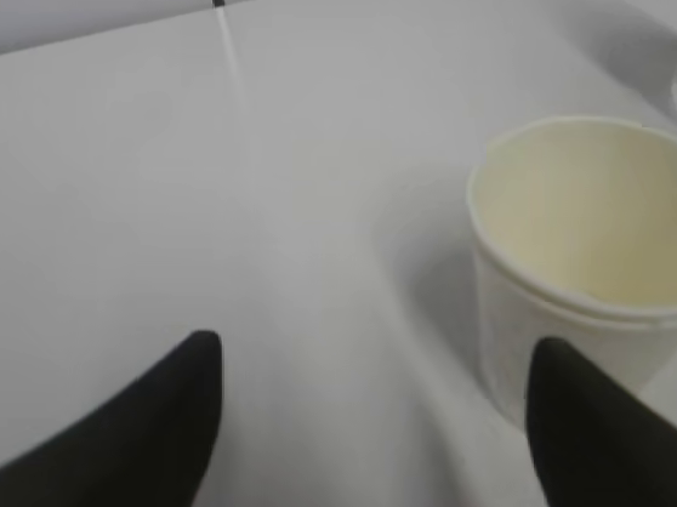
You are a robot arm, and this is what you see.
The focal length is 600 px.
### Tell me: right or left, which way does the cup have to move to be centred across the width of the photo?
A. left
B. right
A

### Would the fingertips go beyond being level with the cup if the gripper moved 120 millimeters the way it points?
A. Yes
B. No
A

